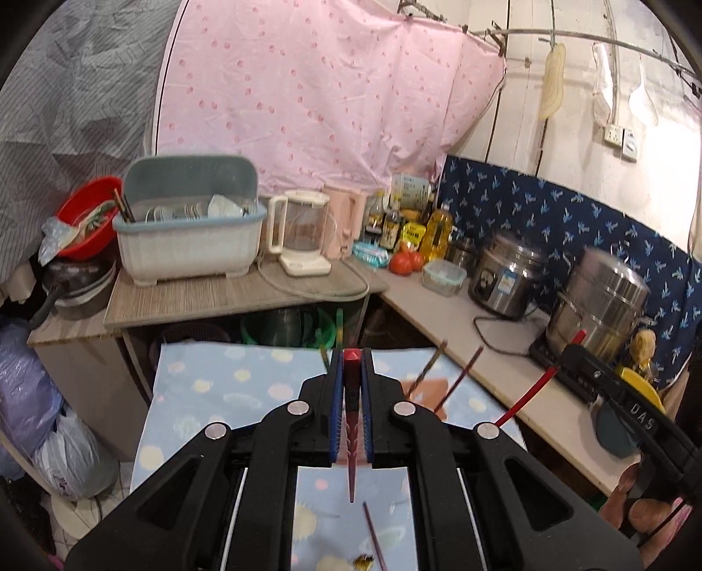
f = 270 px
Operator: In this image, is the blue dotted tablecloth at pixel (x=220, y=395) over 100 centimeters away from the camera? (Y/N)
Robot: N.
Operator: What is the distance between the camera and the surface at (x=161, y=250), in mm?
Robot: 524 millimeters or so.
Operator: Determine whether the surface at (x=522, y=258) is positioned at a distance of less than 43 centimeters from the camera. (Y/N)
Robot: N.
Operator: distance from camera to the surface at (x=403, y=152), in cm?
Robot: Its depth is about 113.0 centimeters.
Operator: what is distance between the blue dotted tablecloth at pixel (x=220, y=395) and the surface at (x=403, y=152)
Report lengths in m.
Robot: It comes to 1.183 meters.
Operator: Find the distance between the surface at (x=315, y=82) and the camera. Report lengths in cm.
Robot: 73.6 centimeters.
